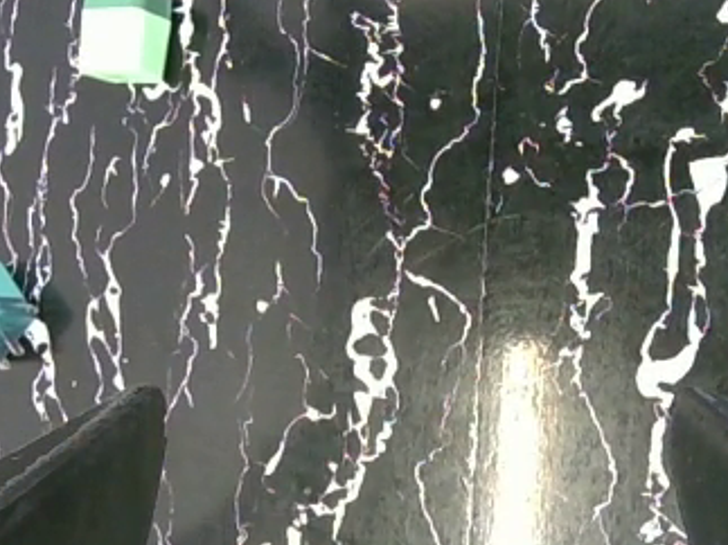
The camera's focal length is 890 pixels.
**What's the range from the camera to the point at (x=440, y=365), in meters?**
Roughly 0.375 m from the viewpoint.

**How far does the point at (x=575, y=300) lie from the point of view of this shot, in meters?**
I'd estimate 0.347 m.

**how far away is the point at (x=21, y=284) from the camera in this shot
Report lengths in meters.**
Roughly 0.511 m from the viewpoint.

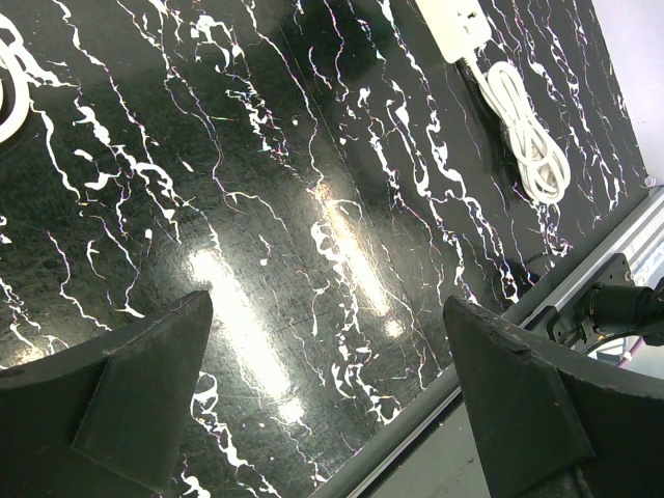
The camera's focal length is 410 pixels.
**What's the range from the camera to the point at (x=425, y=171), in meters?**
Roughly 0.423 m from the viewpoint.

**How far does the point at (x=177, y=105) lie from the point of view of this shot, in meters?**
I'd estimate 0.309 m.

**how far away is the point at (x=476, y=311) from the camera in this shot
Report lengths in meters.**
Roughly 0.122 m from the viewpoint.

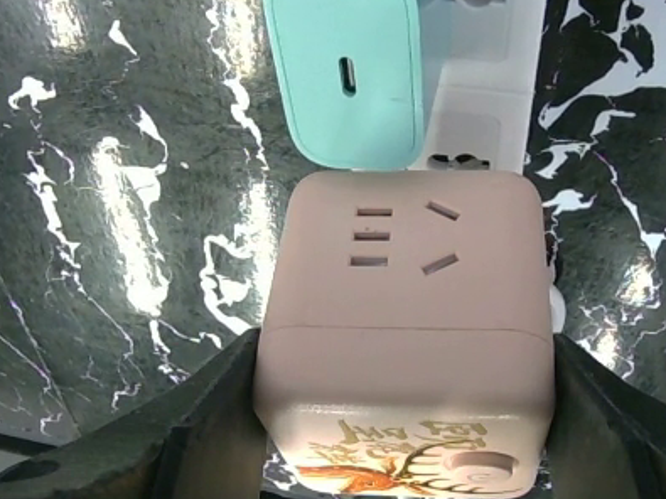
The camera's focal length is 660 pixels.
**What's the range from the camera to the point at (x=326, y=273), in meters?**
Roughly 0.131 m from the viewpoint.

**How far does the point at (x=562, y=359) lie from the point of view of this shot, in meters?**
I'd estimate 0.116 m.

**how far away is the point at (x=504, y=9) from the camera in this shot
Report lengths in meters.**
Roughly 0.146 m from the viewpoint.

